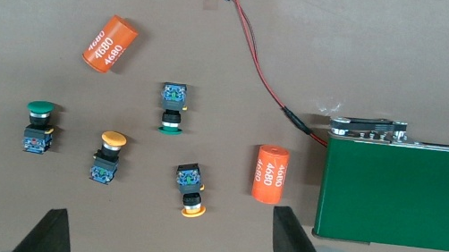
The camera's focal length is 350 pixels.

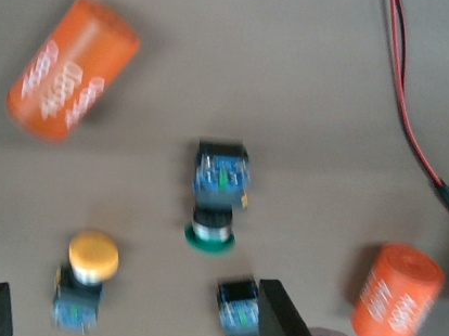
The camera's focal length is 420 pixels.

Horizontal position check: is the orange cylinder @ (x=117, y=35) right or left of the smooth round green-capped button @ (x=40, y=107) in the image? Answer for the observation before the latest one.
right
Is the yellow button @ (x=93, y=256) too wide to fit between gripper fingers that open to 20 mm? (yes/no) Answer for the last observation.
yes
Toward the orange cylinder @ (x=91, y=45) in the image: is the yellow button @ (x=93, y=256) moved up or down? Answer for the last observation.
up
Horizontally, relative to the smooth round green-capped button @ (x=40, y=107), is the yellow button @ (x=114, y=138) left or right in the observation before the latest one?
right
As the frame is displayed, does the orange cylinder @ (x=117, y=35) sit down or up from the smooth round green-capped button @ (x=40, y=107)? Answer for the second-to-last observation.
up
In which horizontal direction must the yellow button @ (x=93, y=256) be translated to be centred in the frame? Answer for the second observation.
right
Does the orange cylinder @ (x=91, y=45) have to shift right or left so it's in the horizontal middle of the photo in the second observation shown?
right
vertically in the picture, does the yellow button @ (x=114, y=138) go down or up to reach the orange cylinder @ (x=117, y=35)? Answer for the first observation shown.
up
